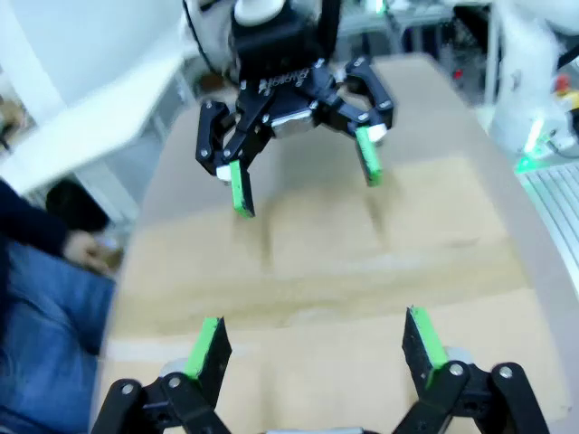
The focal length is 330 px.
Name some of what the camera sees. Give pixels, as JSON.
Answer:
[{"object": "box", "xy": [317, 261]}]

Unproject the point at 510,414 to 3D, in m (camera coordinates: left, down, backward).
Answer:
(-0.065, 0.054, -0.065)

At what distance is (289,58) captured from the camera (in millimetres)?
254

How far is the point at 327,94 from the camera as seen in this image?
255 millimetres

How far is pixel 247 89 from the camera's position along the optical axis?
0.276 m

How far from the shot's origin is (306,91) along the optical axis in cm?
25.9

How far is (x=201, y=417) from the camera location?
0.078 meters

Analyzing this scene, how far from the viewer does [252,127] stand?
26.4cm

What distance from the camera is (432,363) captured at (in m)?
0.095

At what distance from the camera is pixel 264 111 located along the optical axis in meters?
0.266
